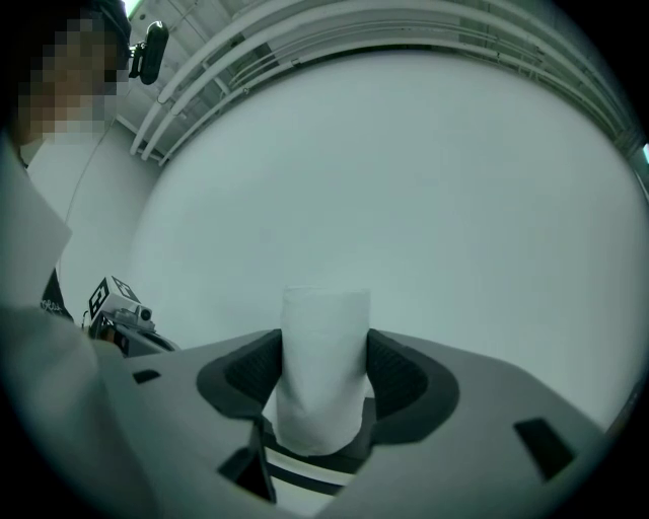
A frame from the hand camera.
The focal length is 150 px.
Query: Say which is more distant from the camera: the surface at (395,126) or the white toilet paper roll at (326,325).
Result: The surface at (395,126)
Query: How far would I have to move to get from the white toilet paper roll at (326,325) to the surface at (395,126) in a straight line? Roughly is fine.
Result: Approx. 37 cm
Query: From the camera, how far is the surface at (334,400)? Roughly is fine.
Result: Approx. 7 cm
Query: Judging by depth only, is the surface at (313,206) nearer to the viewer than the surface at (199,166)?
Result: Yes
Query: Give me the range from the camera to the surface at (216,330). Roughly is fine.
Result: Approx. 22 cm
